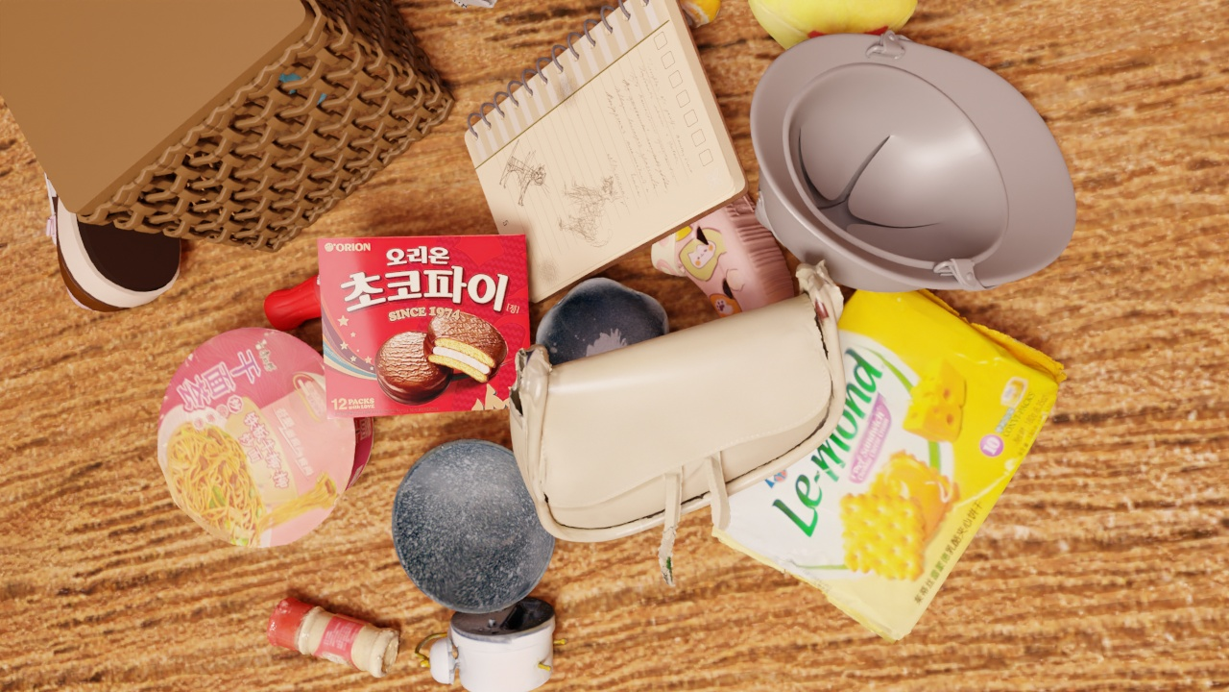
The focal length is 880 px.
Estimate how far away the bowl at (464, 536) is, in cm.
71.6
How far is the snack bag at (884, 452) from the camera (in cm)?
64.6
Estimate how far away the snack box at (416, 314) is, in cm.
67.8
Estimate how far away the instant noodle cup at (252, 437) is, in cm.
74.5
